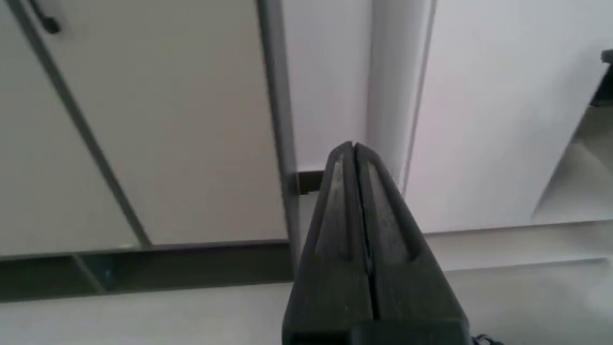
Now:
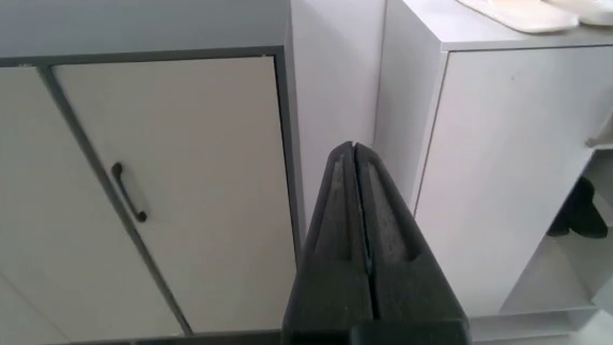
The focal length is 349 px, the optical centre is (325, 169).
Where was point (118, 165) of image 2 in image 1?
out of view
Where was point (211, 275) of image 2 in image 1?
[170, 137]
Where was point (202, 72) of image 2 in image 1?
out of view
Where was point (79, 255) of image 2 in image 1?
out of view
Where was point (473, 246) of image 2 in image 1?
[512, 97]
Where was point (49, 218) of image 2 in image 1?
out of view
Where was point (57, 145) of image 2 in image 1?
out of view
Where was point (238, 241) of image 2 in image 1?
[205, 74]
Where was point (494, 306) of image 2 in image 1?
[528, 209]
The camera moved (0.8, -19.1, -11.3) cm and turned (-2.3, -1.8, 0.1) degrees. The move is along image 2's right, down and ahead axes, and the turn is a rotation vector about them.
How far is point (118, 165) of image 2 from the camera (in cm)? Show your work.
Same point in image 1: out of view, so can't triangulate
Depth ~ 37.1 cm
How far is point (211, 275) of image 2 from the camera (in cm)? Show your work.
Same point in image 1: (170, 137)
Lens distortion: small
Corrected for the turn = (170, 137) rotated by (2.3, 1.8, -0.1) degrees = (182, 124)
Parallax in y = 124 - 275 = -151 px
Pixels from centre = 124 - 169 = -45 px
Depth = (focal length * move down - pixels from centre * move ahead) / parallax = (349 * (-19.1) - (-45) * (-11.3)) / (-151) = (-6665.9 - 508.5) / (-151) = -7174.4 / (-151) = 47.5 cm
